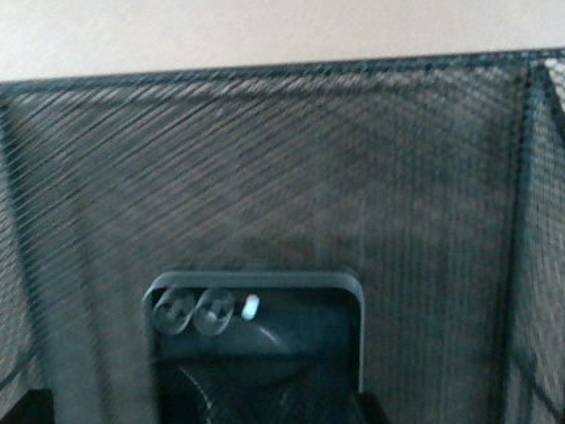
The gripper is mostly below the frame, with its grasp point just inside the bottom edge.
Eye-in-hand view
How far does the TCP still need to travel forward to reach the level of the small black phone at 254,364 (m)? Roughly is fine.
0.07
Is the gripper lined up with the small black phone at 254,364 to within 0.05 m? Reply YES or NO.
YES.
